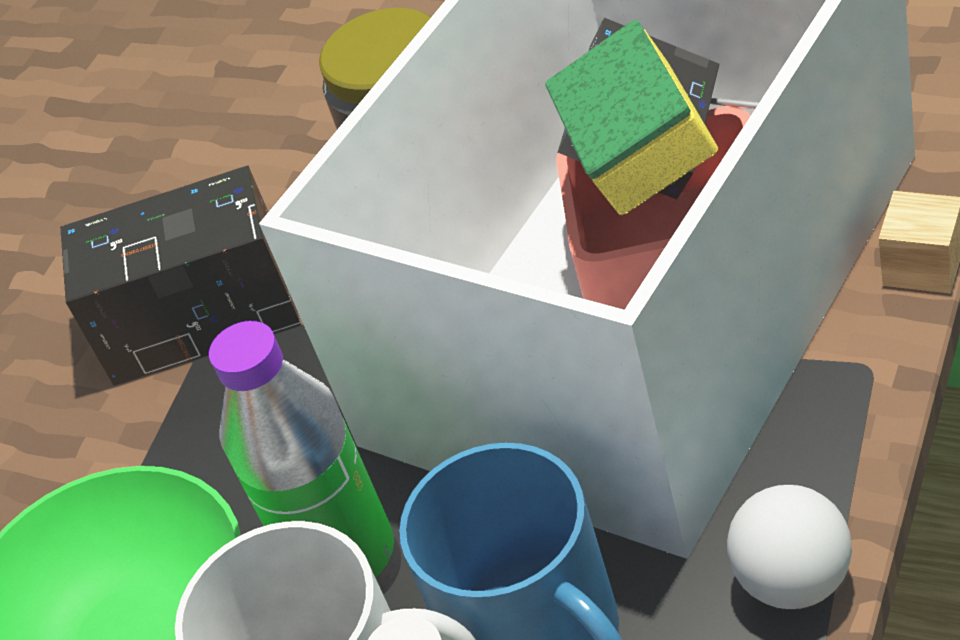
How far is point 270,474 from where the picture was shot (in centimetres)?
78.4

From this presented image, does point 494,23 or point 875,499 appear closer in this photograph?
point 875,499

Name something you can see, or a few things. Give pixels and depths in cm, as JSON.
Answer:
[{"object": "sponge", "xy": [629, 118], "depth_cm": 83.5}, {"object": "ball", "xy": [789, 546], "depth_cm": 77.1}]

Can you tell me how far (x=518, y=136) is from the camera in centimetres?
99.2

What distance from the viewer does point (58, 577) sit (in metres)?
0.903

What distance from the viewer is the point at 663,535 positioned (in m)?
0.836

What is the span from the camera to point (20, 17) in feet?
4.302

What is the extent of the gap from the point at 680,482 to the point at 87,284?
36.4cm

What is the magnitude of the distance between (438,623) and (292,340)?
0.305m

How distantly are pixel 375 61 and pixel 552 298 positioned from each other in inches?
11.50

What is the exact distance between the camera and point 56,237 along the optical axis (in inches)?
44.14

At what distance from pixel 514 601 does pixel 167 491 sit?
0.780ft

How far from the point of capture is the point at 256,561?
783mm

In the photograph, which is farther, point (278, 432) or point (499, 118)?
point (499, 118)

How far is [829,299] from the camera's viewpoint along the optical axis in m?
0.927

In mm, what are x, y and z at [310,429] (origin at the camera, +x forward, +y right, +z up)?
(781, -77, -49)

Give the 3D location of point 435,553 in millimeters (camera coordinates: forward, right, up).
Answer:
(813, -21, -110)

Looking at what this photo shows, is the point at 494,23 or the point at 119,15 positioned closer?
the point at 494,23
